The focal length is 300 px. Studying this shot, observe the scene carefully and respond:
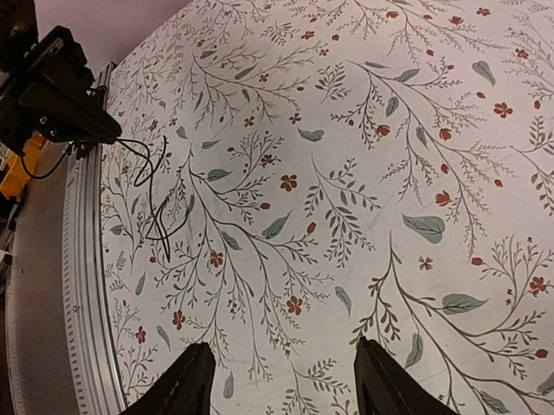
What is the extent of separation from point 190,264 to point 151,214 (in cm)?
9.3

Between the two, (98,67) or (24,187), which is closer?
(98,67)

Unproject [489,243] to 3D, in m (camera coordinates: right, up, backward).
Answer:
(0.147, -0.026, -0.168)

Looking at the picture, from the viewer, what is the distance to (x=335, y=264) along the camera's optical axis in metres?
0.216

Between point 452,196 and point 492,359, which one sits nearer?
point 492,359

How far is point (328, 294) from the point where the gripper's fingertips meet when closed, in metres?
0.123

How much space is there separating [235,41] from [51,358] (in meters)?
0.595

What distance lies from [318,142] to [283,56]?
0.459 ft

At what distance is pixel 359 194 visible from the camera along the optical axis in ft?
0.740

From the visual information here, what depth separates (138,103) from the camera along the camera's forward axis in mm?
451

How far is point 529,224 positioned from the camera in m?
0.157

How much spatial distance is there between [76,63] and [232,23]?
0.292m

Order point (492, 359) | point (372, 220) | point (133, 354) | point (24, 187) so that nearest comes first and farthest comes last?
point (492, 359), point (372, 220), point (133, 354), point (24, 187)

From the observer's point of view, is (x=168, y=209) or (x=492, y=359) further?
(x=168, y=209)

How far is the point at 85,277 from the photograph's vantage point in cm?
35.9

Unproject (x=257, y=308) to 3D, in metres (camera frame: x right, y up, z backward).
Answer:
(-0.017, -0.084, -0.231)

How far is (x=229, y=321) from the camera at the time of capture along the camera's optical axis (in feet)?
0.781

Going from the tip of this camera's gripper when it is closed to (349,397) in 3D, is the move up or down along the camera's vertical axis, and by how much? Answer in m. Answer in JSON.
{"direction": "down", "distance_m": 0.084}

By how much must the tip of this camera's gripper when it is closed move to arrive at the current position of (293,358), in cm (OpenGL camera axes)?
(1.0, -6.4, -11.1)

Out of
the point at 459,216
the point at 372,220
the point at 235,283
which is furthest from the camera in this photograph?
the point at 235,283

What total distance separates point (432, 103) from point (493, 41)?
0.112m

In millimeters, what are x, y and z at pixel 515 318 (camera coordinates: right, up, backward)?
(159, -75, -143)

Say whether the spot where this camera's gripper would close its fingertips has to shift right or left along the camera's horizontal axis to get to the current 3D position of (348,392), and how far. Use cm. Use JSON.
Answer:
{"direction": "right", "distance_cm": 4.9}

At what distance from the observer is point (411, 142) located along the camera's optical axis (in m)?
0.219

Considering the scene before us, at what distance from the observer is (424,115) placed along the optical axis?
8.69 inches

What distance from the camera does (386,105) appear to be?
9.43 inches

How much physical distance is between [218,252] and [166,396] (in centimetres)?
20.8
